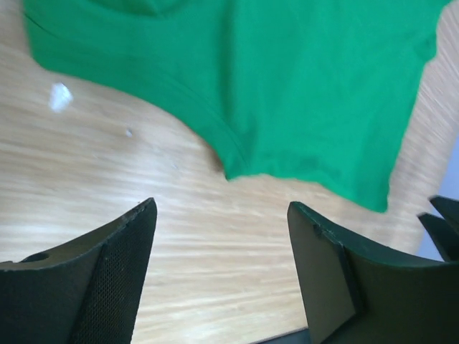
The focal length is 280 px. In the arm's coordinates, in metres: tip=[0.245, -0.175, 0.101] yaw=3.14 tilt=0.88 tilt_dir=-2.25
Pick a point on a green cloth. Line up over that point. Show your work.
Green cloth: pixel (298, 89)
Where the gripper would land: (155, 175)
Error right in the picture ~ 0.154 m
Error up in the picture ~ 0.069 m
Picture right, in the arm's axes = (cos(yaw), sin(yaw)) = (cos(3.14), sin(3.14)) = (-1.000, 0.002)
Picture up, in the arm's axes = (-sin(yaw), cos(yaw)) = (-0.002, -1.000)
Move = error right * picture right + error up * picture up = 0.154 * (-1.000, 0.002) + 0.069 * (-0.002, -1.000) = (-0.154, -0.069) m
Target = tip + move = (0.245, -0.175) + (-0.154, -0.069) = (0.091, -0.244) m
Distance to move = sqrt((-0.154)**2 + (-0.069)**2) = 0.169 m
Lined up to begin with (within 0.02 m)? 0.169 >= 0.02, so no
